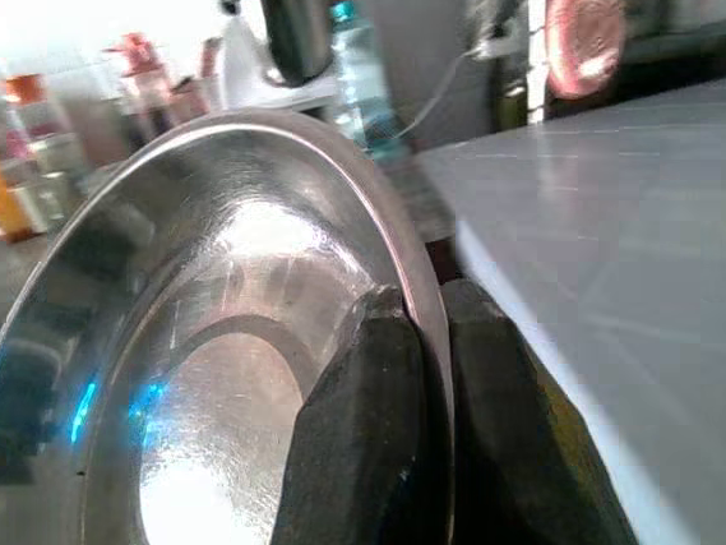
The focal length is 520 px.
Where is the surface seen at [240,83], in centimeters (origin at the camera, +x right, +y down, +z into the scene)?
(-21.8, -33.6, 92.8)

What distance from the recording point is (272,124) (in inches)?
4.78

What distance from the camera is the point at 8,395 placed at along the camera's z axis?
0.164 metres

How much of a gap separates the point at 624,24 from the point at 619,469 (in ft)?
2.540

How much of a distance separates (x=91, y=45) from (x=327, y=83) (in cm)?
51.1

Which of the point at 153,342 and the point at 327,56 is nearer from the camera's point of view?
the point at 153,342

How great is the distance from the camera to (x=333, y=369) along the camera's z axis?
7.3cm

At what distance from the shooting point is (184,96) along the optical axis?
3.407 feet

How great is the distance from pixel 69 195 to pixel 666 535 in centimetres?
95.9

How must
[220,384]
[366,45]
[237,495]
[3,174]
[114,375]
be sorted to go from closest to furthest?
[237,495], [220,384], [114,375], [366,45], [3,174]

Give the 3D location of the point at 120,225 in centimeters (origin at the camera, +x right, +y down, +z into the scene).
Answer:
(-7.7, -1.5, 16.6)

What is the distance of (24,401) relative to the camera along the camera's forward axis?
0.167 metres

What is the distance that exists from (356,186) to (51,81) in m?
1.201

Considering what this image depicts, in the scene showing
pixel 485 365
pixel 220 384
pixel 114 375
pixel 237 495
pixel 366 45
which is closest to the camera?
pixel 485 365

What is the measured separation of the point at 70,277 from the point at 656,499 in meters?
0.223

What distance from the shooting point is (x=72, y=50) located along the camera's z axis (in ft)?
3.385

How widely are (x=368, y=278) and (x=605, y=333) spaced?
21.3 cm

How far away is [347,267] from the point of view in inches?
5.21

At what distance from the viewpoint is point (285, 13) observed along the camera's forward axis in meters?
0.822

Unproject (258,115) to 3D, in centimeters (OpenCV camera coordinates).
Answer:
(-2.5, -3.8, 12.5)

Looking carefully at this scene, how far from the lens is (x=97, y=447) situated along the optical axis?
17.3cm

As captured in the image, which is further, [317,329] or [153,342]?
[153,342]
